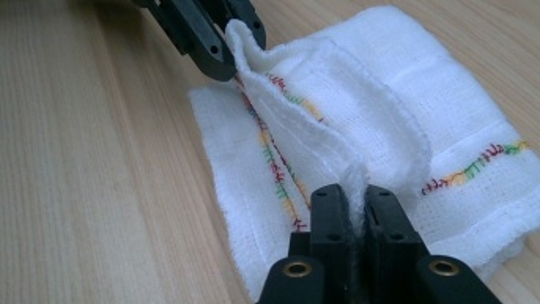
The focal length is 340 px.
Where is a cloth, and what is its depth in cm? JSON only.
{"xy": [353, 109], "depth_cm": 11.9}
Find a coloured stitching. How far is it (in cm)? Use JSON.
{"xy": [455, 178], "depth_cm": 13.3}
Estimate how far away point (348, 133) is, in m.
0.114
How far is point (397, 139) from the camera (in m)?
0.109
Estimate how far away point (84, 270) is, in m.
0.136
